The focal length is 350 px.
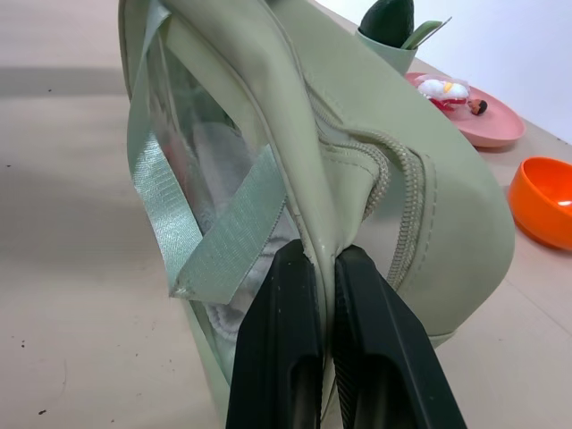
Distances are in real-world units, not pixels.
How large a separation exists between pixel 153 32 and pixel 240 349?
156mm

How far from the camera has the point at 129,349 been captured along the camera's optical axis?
0.621 ft

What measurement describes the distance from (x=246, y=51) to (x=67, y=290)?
7.00 inches

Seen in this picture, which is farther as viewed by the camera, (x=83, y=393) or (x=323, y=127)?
(x=83, y=393)

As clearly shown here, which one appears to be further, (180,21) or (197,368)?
(197,368)

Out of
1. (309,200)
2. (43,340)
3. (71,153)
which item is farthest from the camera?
(71,153)

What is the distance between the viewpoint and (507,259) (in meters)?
0.114

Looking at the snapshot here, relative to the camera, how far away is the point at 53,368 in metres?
0.175

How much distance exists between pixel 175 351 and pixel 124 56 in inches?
6.71

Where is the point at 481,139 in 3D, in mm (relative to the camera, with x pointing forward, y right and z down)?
(452, 257, -96)

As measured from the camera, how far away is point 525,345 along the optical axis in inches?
9.67

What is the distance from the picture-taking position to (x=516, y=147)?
0.494m

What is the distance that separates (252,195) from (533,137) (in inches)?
23.19

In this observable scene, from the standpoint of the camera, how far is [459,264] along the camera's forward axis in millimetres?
107

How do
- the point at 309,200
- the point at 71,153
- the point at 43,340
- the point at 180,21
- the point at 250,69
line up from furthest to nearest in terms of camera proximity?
1. the point at 71,153
2. the point at 43,340
3. the point at 180,21
4. the point at 250,69
5. the point at 309,200

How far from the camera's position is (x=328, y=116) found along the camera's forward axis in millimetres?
113

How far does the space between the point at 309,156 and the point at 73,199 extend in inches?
9.08

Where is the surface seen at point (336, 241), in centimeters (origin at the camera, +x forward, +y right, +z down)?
(8.2, 1.3, 0.6)

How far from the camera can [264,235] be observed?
0.364 ft

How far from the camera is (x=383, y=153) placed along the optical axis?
9.9 centimetres

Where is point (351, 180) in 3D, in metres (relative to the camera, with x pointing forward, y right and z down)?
(0.094, 0.019, -0.009)

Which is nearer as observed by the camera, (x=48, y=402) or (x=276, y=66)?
(x=276, y=66)

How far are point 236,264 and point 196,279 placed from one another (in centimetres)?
1.8
